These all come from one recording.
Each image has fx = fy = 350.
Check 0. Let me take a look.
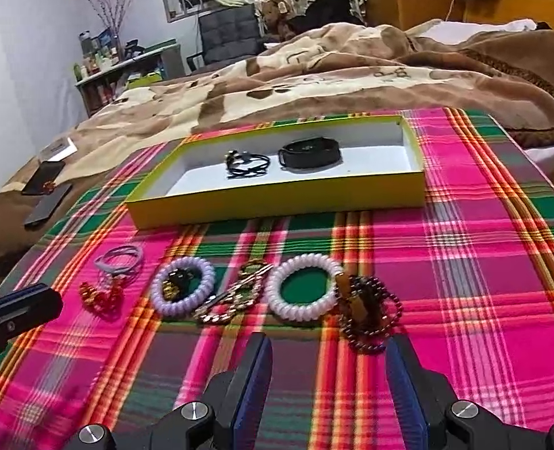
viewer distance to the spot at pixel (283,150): 372 millimeters
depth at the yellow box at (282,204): 297 millimeters
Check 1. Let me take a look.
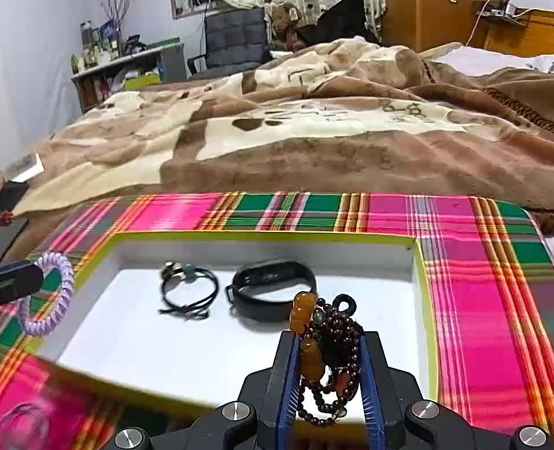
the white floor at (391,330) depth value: 222 millimeters
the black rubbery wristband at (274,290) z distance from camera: 271 millimeters
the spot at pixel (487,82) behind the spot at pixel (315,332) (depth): 766 millimeters
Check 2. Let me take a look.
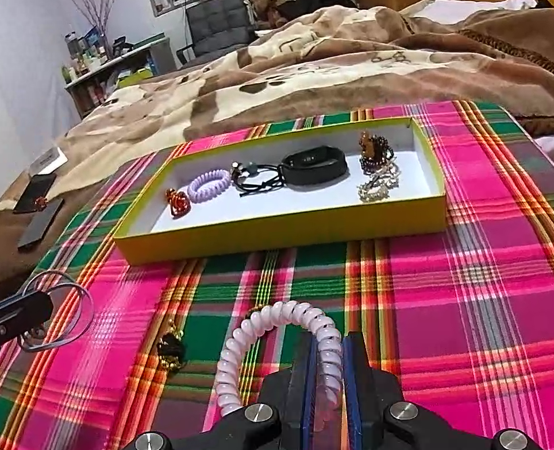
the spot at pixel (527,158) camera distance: 283 millimeters
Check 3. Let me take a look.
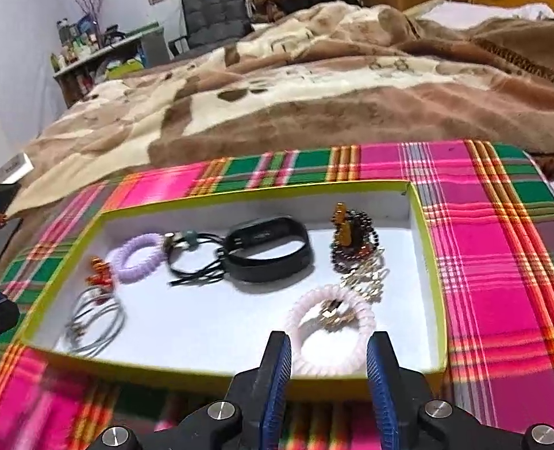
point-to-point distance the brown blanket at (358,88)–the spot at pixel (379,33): 548 millimeters
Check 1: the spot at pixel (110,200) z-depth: 471 millimeters
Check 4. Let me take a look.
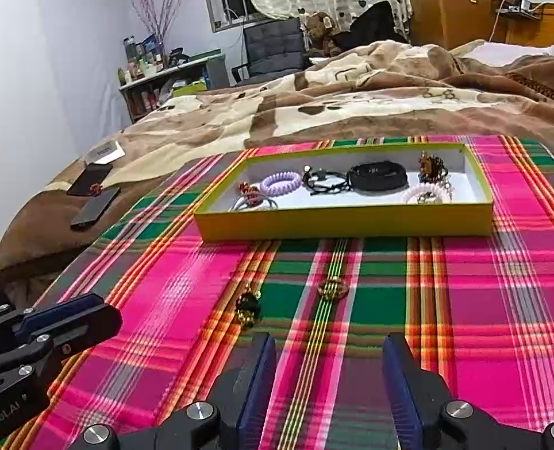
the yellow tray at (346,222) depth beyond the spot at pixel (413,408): 225 millimeters
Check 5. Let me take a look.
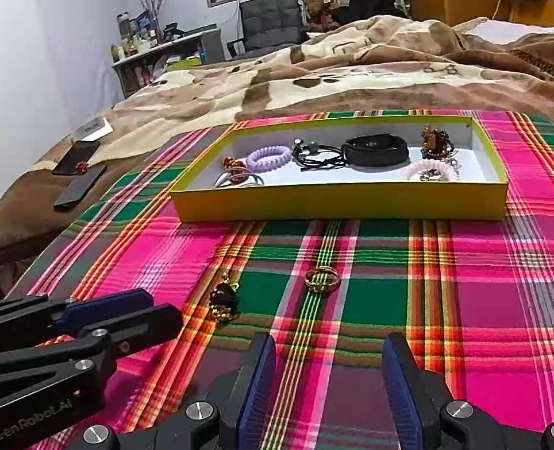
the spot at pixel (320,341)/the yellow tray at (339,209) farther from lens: the yellow tray at (339,209)
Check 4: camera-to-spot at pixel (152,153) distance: 896 millimeters
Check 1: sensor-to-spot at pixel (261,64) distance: 2139 millimeters
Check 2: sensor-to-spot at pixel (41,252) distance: 571 millimeters
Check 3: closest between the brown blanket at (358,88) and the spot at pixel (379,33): the brown blanket at (358,88)
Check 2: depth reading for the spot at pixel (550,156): 500 millimeters
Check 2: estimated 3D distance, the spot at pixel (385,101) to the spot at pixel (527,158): 407 millimeters
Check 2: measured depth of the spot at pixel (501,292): 183 millimeters
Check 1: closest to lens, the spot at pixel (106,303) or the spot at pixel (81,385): the spot at pixel (81,385)
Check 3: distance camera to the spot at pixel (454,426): 62 millimeters
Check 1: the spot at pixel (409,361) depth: 198 millimeters
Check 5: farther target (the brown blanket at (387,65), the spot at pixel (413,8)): the spot at pixel (413,8)
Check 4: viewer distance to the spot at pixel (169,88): 2466 millimeters
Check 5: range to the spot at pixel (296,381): 165 millimeters
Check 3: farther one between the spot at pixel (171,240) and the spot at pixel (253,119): the spot at pixel (253,119)
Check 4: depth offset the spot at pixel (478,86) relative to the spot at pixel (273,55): -1509 millimeters
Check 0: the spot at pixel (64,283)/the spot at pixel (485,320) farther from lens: the spot at pixel (64,283)
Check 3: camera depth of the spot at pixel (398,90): 631 millimeters
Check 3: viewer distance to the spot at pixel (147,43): 2081 millimeters
